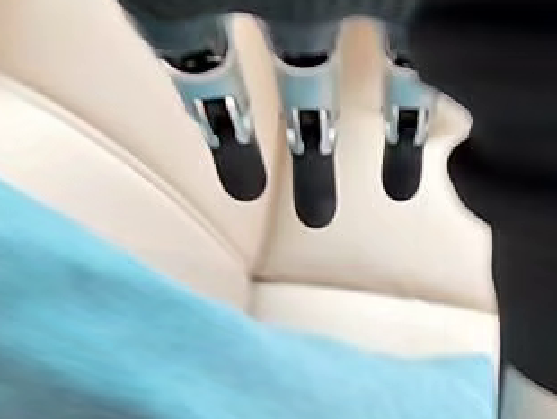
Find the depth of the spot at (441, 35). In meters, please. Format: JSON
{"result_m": 0.062}
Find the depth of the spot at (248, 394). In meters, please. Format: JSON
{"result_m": 0.216}
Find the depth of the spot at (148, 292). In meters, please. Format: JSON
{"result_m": 0.221}
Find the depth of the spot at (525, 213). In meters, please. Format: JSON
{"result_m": 0.059}
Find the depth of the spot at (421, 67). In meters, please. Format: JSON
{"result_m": 0.067}
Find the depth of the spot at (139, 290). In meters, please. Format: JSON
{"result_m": 0.221}
